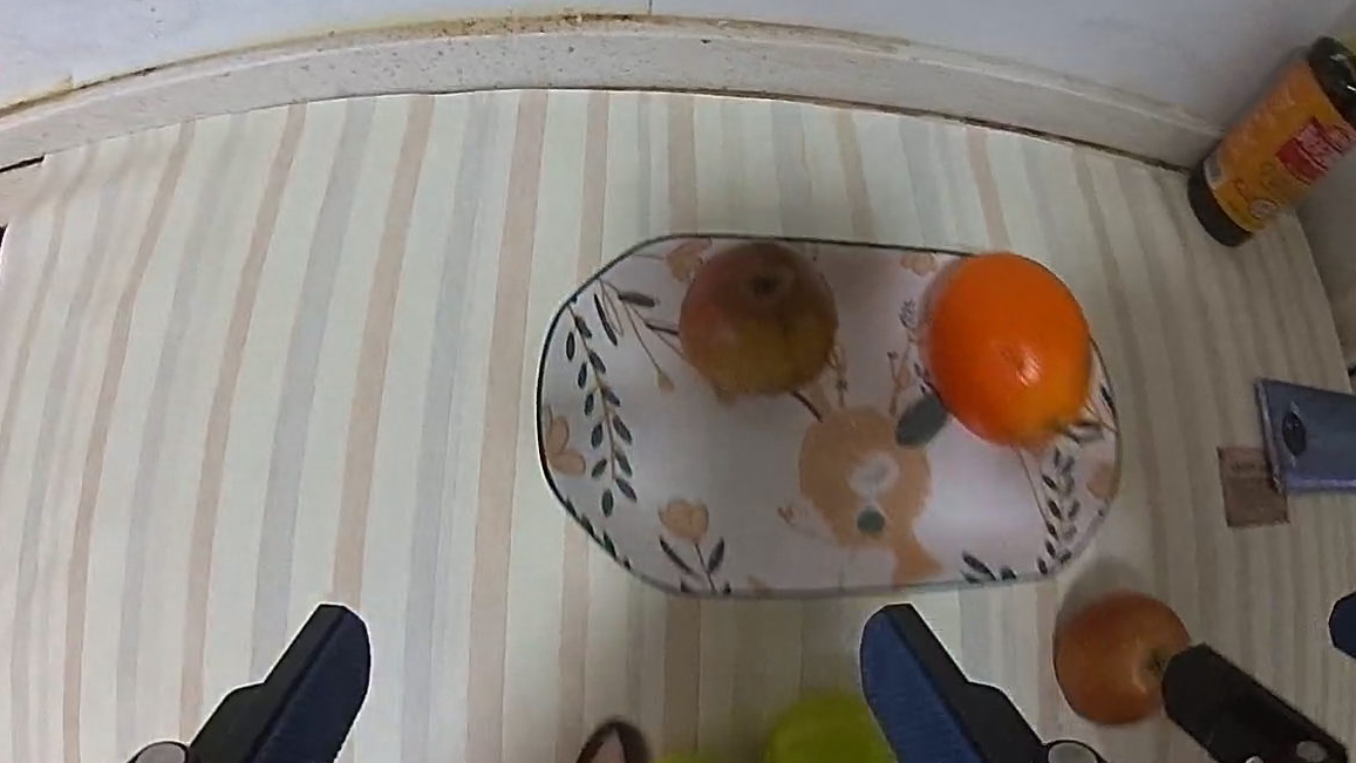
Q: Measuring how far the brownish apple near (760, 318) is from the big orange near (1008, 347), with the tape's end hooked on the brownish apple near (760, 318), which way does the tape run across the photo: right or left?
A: Right
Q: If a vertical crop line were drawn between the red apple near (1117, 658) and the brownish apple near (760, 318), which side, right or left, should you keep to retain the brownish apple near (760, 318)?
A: Left
